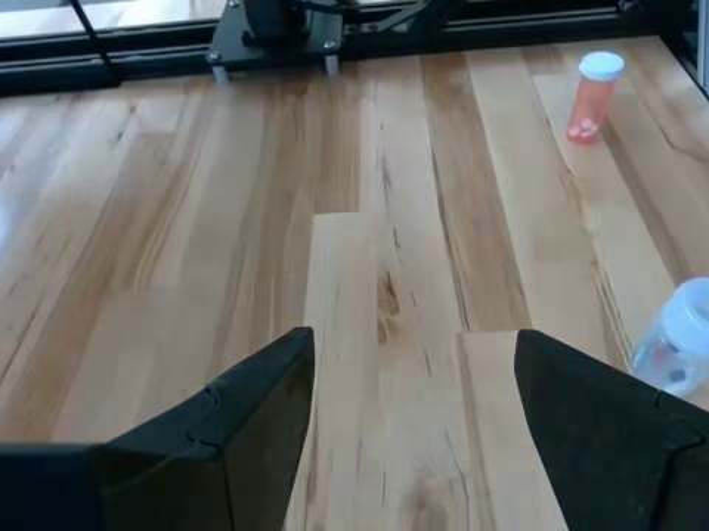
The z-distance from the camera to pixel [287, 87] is 18 inches.
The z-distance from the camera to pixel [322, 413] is 10 inches.
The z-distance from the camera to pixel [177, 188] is 15 inches.
